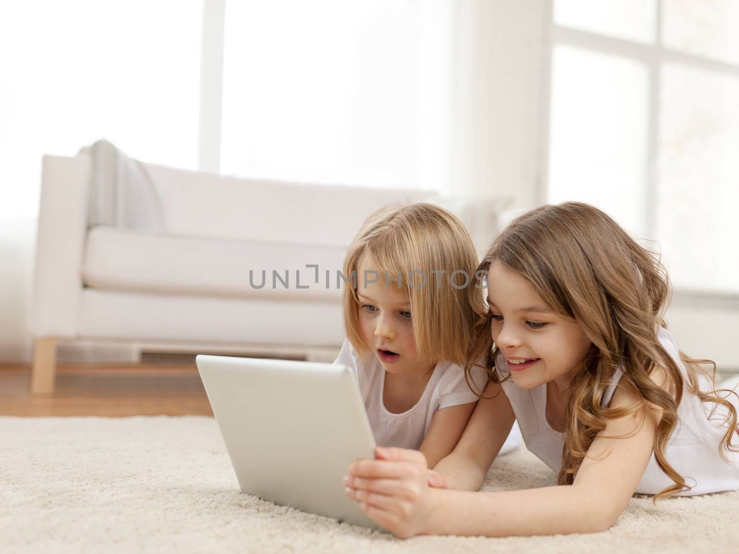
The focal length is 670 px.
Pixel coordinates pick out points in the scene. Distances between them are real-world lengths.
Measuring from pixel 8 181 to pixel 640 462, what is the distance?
2705mm

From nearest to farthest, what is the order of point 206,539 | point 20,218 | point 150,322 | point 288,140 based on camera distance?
point 206,539 → point 150,322 → point 20,218 → point 288,140

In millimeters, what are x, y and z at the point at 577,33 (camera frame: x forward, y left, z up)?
(3587, -1108, 1298)

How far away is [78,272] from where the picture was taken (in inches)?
67.5

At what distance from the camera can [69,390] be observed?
1846mm

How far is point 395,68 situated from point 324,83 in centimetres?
37

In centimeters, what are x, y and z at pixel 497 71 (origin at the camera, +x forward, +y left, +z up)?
(339, -65, 104)

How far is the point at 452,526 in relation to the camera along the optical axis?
0.61 metres

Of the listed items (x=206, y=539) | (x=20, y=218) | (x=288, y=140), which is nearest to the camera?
(x=206, y=539)

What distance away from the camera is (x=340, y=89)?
3.28 m

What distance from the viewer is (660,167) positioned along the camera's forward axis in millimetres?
3668

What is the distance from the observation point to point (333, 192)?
252 centimetres

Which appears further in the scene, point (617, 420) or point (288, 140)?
point (288, 140)

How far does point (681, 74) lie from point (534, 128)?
0.99m

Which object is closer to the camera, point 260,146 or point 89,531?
point 89,531

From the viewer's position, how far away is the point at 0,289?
2668 mm

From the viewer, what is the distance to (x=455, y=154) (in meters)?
3.31

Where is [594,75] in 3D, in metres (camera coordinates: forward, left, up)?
(3.63, -1.21, 1.08)

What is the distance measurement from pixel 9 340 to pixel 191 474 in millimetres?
2184

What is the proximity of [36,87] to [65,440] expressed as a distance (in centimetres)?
214

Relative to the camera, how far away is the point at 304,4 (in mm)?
3226

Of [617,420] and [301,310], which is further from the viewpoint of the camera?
[301,310]

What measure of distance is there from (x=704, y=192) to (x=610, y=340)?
132 inches
